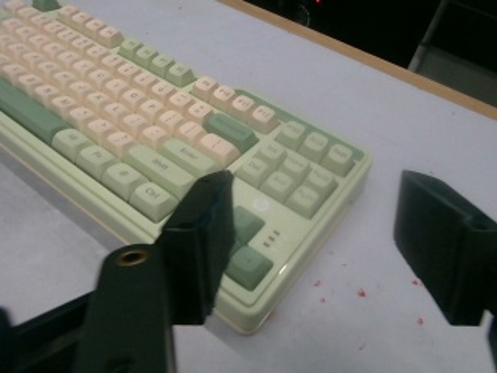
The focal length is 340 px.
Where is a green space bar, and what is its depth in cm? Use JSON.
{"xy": [38, 120], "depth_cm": 21.5}
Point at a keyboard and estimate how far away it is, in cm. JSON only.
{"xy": [123, 125], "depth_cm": 22.7}
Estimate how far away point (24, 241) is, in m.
0.185
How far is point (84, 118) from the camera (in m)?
0.221
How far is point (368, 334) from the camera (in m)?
0.185
